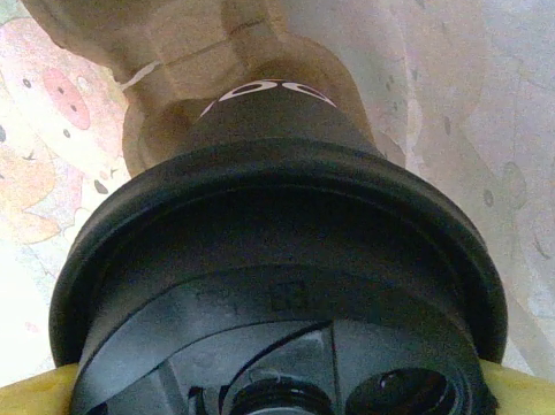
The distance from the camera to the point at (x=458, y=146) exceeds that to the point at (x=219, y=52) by seven centimetres.
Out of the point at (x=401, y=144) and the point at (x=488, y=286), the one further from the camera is the point at (x=401, y=144).
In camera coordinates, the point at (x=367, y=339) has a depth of seven centimetres.
